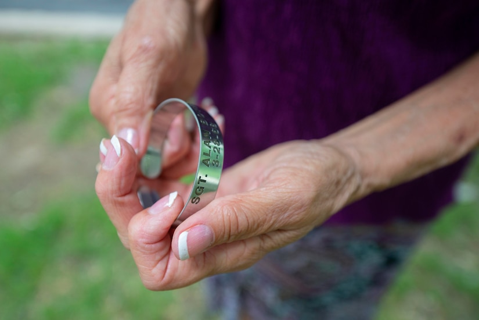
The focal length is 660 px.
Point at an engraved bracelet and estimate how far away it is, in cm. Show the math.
Location: (204, 157)
Opposite edges: (175, 98), (194, 212)
Span in the image = sqrt((194 - 175)^2 + (212 - 98)^2) = 116 px
Real span: about 5.8 cm
Distance from the camera = focal length * real span / span in the image = 660 * 5.8 / 116 = 33.0 cm
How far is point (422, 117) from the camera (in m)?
0.346
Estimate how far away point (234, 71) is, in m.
0.410
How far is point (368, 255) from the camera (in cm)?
42.4
